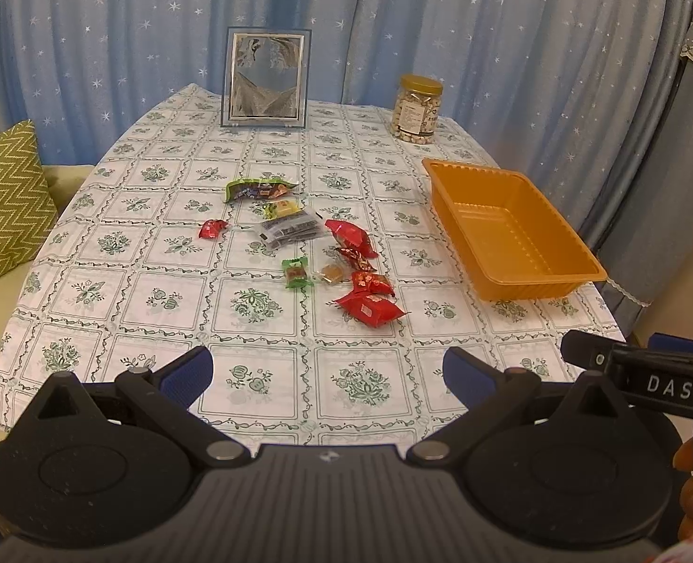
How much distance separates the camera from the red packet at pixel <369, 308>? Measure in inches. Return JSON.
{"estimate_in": 13.7}
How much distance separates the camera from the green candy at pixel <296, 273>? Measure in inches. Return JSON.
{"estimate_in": 15.1}
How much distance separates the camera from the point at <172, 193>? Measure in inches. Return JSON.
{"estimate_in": 18.6}
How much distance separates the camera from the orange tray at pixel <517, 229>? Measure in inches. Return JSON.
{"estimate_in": 21.6}
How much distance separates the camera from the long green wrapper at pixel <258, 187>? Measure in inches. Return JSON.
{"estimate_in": 18.6}
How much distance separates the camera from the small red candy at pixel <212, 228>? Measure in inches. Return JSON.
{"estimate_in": 16.1}
